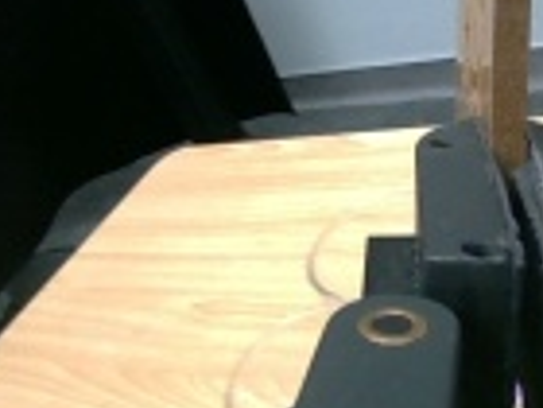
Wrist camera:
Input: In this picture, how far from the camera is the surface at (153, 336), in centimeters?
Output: Around 56.8 centimeters.
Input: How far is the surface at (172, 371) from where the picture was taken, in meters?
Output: About 0.531 meters.
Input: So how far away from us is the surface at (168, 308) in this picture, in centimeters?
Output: The depth is 58.4 centimeters.
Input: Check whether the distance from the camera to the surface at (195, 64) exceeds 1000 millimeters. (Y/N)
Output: Y.
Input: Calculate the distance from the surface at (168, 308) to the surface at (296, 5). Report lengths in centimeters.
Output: I'd say 143.8 centimeters.
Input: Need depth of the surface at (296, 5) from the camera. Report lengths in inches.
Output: 75.5 inches, roughly.
